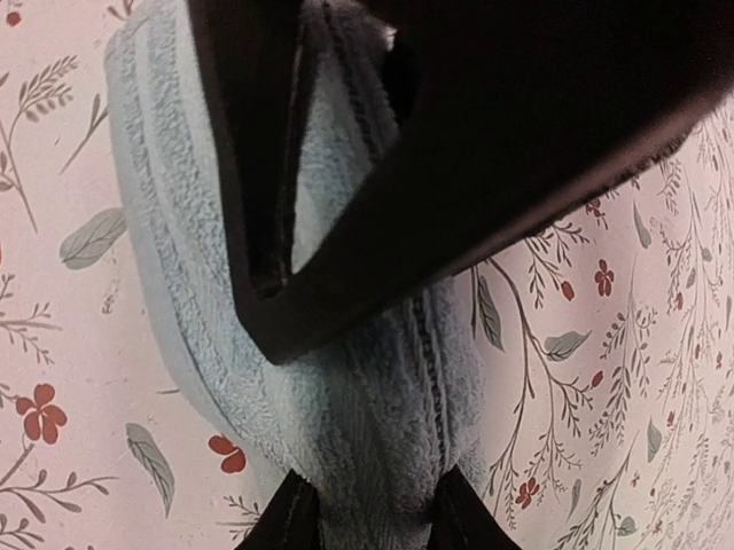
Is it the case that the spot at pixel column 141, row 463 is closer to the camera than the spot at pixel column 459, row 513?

no

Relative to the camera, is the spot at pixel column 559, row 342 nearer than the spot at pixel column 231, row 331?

no

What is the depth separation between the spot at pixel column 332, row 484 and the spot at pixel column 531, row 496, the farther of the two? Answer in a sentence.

The distance from the camera to the spot at pixel column 531, row 496 minus the distance to the spot at pixel column 332, row 484 comes out to 6.7 cm.

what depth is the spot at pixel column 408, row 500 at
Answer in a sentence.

From the viewpoint of this photo, the spot at pixel column 408, row 500 is 7.4 cm away.

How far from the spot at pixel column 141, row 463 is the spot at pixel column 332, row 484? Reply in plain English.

Straight-line distance, the spot at pixel column 332, row 484 to the spot at pixel column 141, row 463: 6.2 cm.

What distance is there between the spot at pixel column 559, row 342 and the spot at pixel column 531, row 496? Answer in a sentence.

A straight line from the spot at pixel column 559, row 342 to the spot at pixel column 531, row 496 would be 7.0 cm long.

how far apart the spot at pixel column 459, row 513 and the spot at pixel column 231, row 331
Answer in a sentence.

The segment joining the spot at pixel column 459, row 513 and the spot at pixel column 231, row 331 has a length of 6.8 cm.

